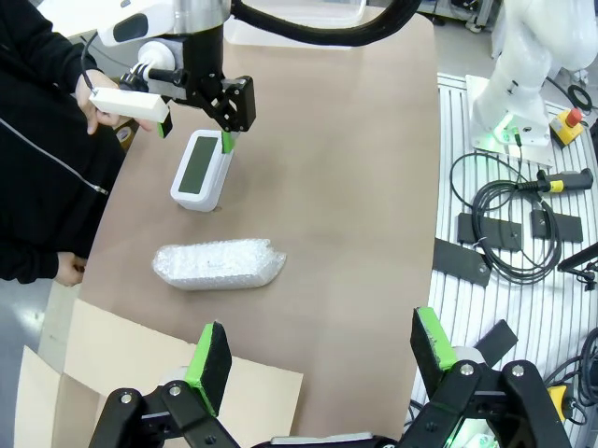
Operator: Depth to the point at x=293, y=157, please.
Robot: 57.4 cm
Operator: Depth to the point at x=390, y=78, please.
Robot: 61.3 cm
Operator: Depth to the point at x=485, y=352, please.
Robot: 54.3 cm
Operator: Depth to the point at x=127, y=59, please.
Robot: 194.6 cm
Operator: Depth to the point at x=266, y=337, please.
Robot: 48.0 cm
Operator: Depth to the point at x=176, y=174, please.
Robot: 59.2 cm
